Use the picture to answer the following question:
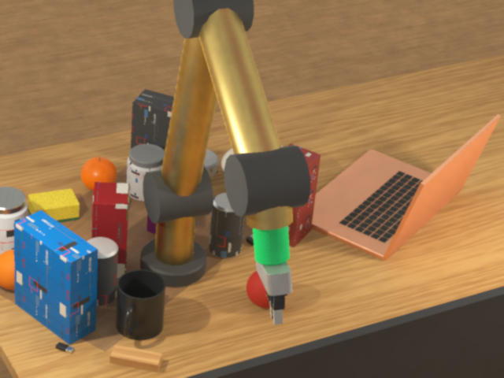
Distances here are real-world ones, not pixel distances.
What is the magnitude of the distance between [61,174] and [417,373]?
943 mm

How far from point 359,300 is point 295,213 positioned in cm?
22.7

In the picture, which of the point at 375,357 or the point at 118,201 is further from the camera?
the point at 118,201

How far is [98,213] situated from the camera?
2.790 metres

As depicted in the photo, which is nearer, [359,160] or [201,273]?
[201,273]

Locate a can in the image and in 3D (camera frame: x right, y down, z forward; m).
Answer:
(225,229), at (-0.053, 0.081, 2.917)

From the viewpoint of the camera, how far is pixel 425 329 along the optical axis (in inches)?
103.22

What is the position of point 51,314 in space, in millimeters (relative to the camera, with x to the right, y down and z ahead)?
(-371, 232, 2705)

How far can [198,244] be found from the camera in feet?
9.630

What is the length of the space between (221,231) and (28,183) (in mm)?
477

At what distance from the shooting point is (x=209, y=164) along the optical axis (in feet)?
10.443

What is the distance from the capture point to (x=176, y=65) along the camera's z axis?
484.9cm

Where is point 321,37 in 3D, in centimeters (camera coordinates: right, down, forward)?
(24.3, -52.9, 510.1)

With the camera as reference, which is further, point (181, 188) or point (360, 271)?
point (360, 271)

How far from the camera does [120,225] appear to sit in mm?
2807

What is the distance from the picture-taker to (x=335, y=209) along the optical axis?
3.119 metres

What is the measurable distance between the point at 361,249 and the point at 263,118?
73.2cm

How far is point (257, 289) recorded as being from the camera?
279.8 centimetres
